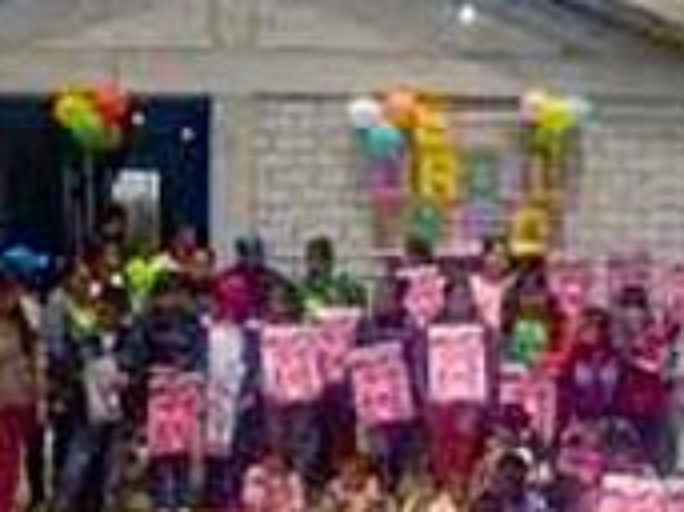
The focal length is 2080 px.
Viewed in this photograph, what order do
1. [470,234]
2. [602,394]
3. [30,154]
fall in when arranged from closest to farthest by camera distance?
[602,394] → [470,234] → [30,154]

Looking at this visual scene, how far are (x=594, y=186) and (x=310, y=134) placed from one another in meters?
1.83

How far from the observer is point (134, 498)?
10709mm

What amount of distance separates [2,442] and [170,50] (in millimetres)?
4115

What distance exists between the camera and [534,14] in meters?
13.1

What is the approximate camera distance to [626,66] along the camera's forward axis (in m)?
13.2

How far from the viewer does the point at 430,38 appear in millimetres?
13087

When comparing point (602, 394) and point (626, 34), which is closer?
point (602, 394)

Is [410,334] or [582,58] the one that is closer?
[410,334]

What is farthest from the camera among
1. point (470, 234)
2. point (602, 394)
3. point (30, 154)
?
point (30, 154)

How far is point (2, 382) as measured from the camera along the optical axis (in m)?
9.52

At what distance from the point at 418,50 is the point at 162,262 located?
8.97 feet

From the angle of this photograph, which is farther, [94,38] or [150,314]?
[94,38]

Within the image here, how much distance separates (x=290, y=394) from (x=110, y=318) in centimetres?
105

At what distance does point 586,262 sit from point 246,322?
3.47 metres

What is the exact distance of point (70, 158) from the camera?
16.9 m

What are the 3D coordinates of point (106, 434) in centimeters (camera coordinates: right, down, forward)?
(-114, 86, 1014)

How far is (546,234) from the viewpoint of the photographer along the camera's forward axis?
13.1m

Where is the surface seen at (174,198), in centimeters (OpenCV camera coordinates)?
(-134, -46, 1678)

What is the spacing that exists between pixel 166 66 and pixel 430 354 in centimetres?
378

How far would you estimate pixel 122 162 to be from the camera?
56.5 ft

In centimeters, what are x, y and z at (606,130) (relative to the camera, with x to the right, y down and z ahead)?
(168, -80, 1319)

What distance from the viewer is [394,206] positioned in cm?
1299
